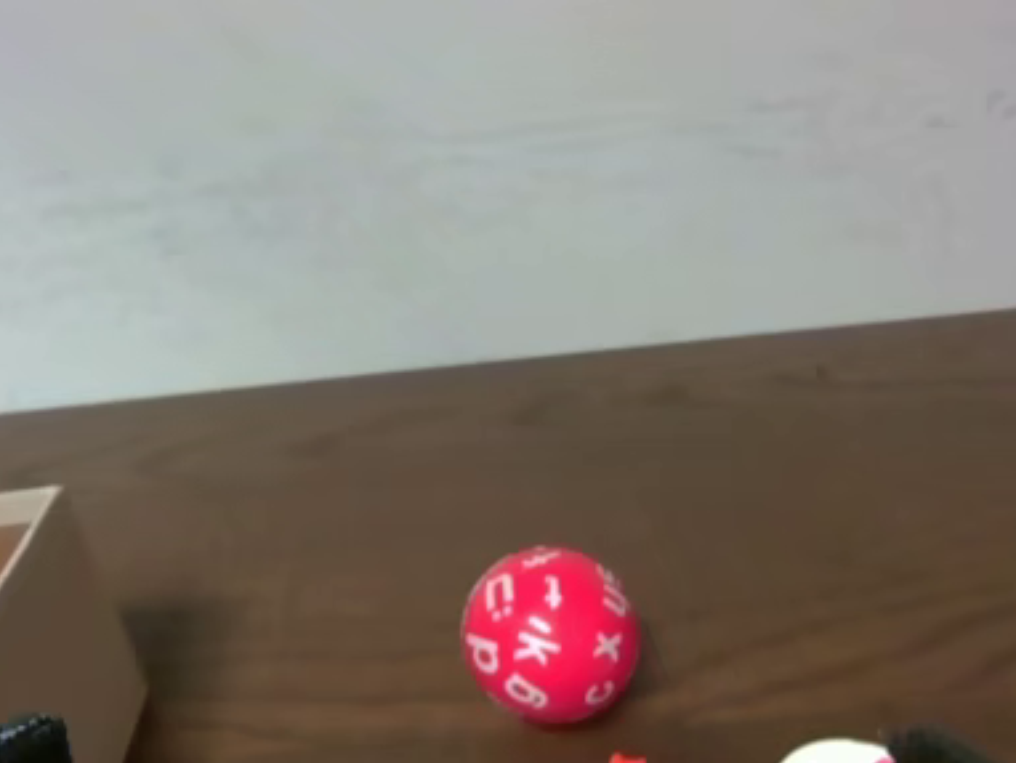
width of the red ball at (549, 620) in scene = 6.0 centimeters
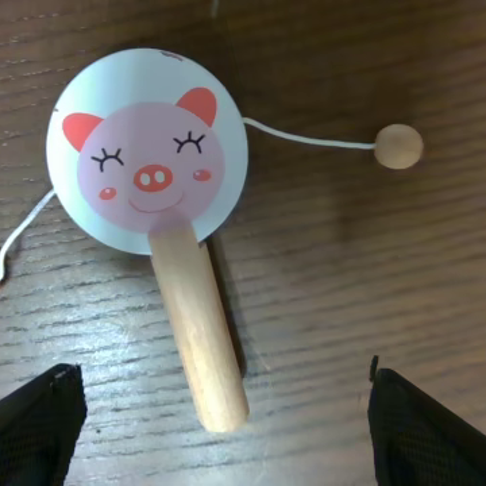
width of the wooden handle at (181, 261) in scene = 1.4 centimeters
